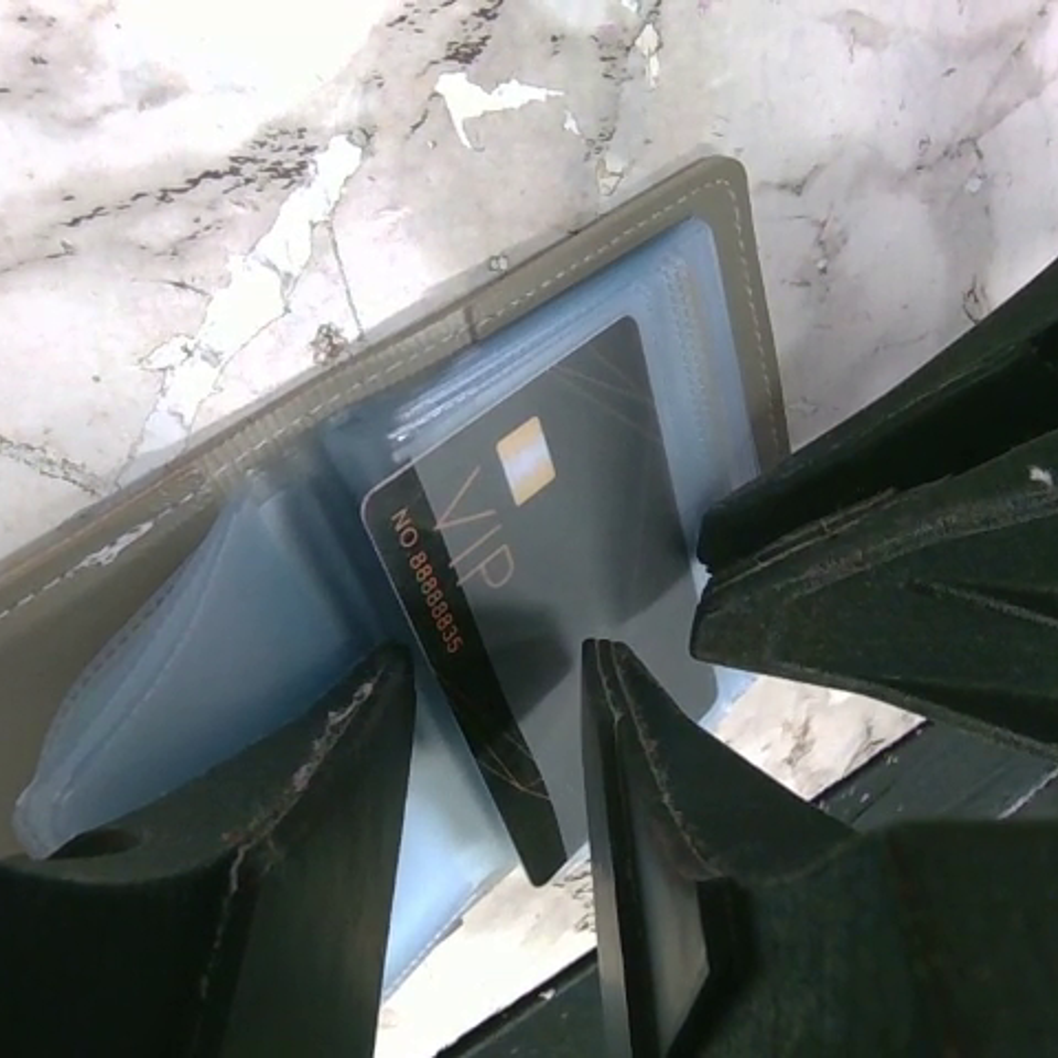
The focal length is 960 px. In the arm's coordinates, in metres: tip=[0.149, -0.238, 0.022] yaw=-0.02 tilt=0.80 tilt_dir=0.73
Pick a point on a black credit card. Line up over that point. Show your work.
Black credit card: pixel (527, 538)
Going straight down, the gripper lands at: (494, 657)
Offset right in the image ≈ 0.007 m
Offset up in the image ≈ 0.019 m
Image right, in the arm's axes = (cos(yaw), sin(yaw)) = (cos(-0.02), sin(-0.02)) = (1.000, -0.020)
Image up, in the arm's axes = (-sin(yaw), cos(yaw)) = (0.020, 1.000)
Move = offset right × image right + offset up × image up = 0.007 × (1.000, -0.020) + 0.019 × (0.020, 1.000) = (0.007, 0.019) m
New position = tip + move = (0.149, -0.238) + (0.007, 0.019) = (0.156, -0.219) m
Length of the move = √(0.007² + 0.019²) = 0.02025 m
Lined up already (within 0.02 m)? 0.02025 ≥ 0.02, so no
